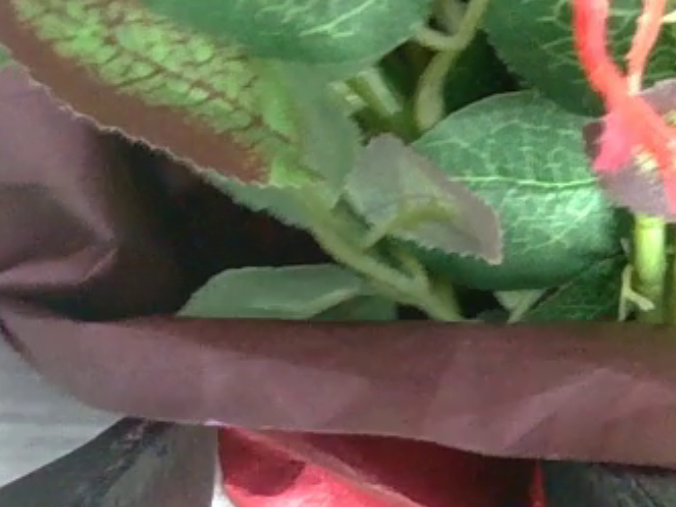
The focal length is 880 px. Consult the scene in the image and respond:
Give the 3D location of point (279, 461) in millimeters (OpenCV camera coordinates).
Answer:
(-10, 35, 148)

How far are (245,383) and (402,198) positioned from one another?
31 millimetres

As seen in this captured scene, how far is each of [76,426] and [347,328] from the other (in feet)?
0.179

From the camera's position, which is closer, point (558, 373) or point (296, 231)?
point (558, 373)

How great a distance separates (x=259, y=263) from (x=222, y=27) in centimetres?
4.4

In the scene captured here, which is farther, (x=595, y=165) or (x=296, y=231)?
(x=296, y=231)

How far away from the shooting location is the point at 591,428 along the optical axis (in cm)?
10.4

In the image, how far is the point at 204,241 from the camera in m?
0.131

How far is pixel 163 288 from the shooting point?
0.126 meters

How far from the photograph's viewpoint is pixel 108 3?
9.4cm

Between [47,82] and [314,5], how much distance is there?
0.095 feet

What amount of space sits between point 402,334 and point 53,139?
0.169 ft

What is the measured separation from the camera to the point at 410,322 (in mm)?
114

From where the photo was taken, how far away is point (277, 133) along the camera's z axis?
0.099 metres

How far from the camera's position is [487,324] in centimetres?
11.2

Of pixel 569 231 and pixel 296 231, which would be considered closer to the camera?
pixel 569 231

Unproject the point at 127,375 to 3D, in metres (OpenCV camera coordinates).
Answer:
(-0.028, 0.016, 0.117)

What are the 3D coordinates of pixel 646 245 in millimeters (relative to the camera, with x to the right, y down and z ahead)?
(37, -1, 104)

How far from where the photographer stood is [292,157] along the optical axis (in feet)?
0.326

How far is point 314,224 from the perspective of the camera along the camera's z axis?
0.351 ft

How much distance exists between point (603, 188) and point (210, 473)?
7.8cm
